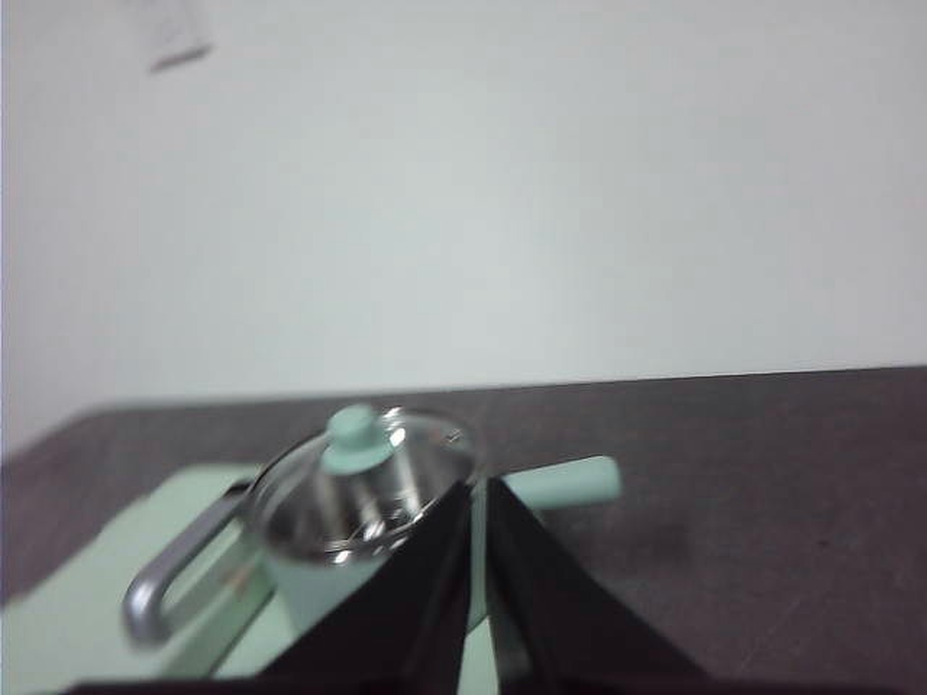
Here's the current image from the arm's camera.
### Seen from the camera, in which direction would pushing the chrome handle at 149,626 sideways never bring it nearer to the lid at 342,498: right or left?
Left.

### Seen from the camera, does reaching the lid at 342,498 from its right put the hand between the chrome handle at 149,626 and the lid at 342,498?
No.

